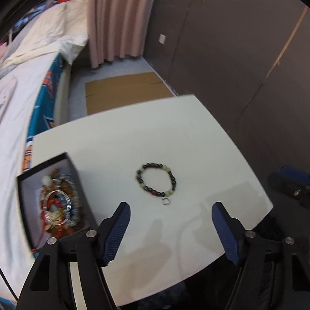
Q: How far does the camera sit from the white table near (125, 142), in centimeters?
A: Approximately 28.0 cm
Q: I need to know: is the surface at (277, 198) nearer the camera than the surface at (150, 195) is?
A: No
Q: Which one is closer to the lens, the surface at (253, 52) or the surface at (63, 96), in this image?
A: The surface at (253, 52)
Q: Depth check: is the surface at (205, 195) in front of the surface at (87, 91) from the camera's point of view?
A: Yes
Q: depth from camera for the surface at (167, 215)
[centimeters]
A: Approximately 21.5 cm
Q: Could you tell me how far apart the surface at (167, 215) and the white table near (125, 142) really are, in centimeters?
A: Approximately 15.4 cm
